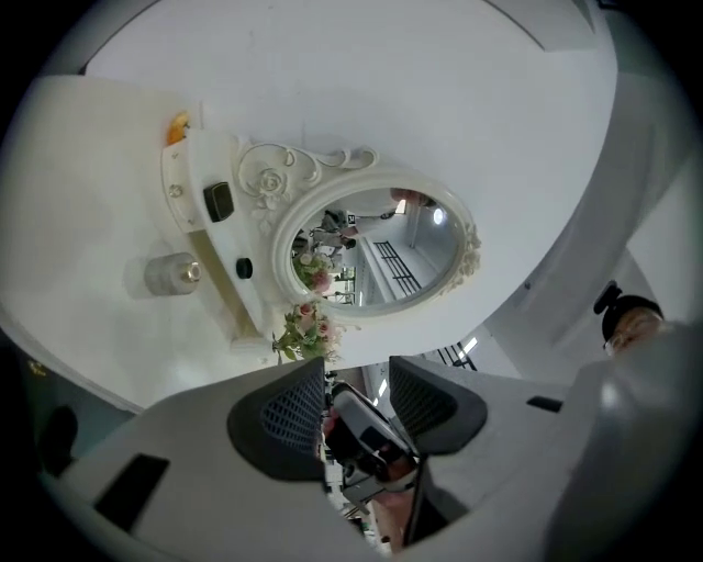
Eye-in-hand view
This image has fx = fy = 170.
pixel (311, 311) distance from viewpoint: 39.2 cm.
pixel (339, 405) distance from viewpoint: 14.6 cm.
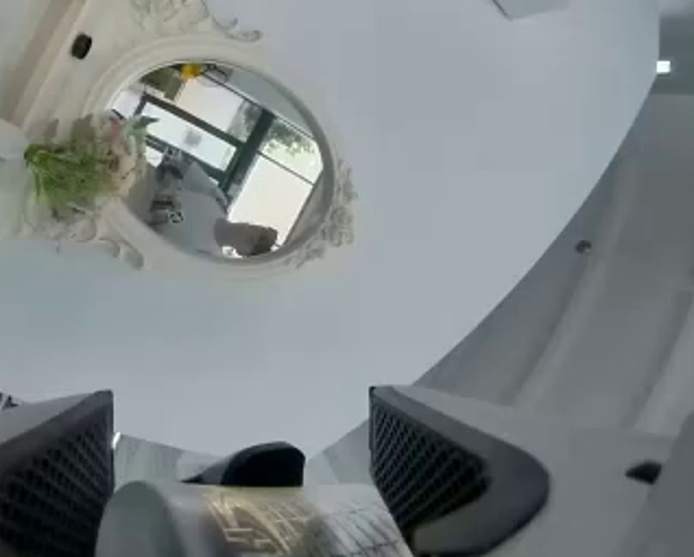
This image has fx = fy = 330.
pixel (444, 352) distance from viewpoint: 136.1 cm.
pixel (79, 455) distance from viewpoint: 5.6 cm.
